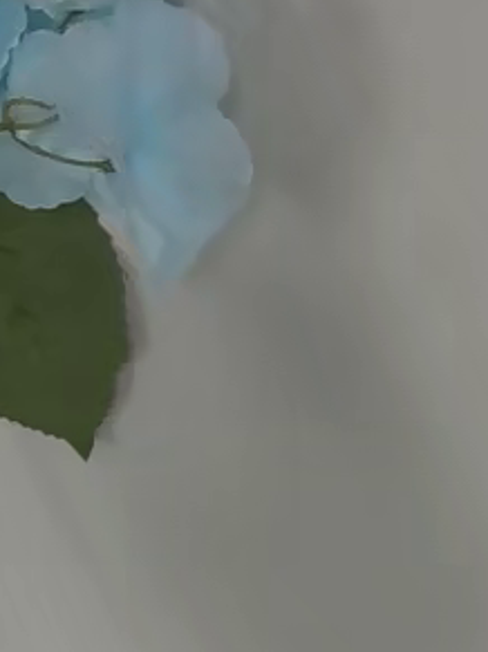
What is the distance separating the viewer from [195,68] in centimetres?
20.9

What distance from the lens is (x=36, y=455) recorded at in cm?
31.2

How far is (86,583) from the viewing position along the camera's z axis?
1.115 feet

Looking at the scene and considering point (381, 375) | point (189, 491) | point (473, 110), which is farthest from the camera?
point (189, 491)

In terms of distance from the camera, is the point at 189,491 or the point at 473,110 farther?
the point at 189,491

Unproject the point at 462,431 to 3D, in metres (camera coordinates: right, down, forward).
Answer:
(0.066, 0.033, 0.268)

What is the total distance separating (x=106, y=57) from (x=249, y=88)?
0.144 feet

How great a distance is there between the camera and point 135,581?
0.333 meters

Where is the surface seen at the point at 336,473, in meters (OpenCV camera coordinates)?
(0.030, 0.049, 0.287)

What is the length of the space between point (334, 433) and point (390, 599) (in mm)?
74

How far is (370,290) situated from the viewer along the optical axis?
0.253 metres

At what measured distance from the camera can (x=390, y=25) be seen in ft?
0.720

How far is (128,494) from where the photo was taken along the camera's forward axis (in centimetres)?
31.1

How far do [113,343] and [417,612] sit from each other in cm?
14.5

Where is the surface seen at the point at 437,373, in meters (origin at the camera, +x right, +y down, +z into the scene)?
(0.057, 0.014, 0.261)

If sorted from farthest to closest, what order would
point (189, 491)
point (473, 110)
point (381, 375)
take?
point (189, 491) > point (381, 375) > point (473, 110)

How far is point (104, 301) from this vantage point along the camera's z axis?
272 millimetres

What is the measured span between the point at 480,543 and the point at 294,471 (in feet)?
0.216

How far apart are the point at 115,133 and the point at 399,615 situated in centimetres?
19.8

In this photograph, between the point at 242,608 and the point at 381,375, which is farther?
the point at 242,608

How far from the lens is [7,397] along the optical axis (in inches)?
11.70

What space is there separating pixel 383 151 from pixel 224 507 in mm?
136
